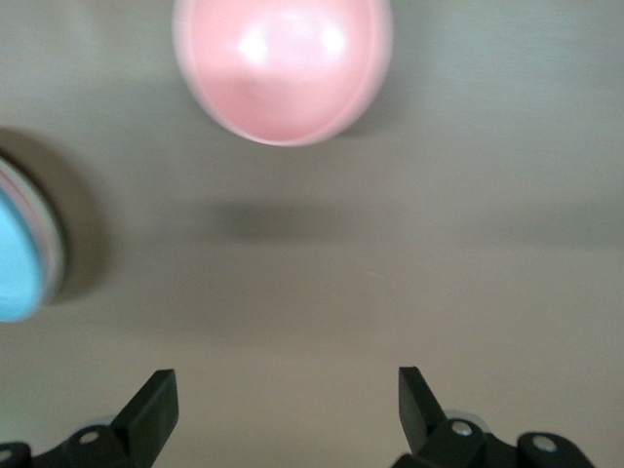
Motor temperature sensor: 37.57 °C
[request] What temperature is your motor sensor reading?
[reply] My motor temperature sensor reads 37.57 °C.
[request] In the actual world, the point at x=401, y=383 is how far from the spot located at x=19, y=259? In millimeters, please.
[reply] 370
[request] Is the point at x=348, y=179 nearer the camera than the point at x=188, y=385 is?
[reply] yep
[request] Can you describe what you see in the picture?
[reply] Two black gripper fingers reach in at the bottom over a plain greyish surface, with a shiny pink rounded object at the top and a round object with a light blue face and pale rim at the left edge.
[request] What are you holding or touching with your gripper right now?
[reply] Nothing, the gripper is empty.
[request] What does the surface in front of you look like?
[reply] It is a smooth, plain greyish-beige surface with soft shadows and reflections on it.
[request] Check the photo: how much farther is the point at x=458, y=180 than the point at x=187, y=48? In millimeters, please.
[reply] 47
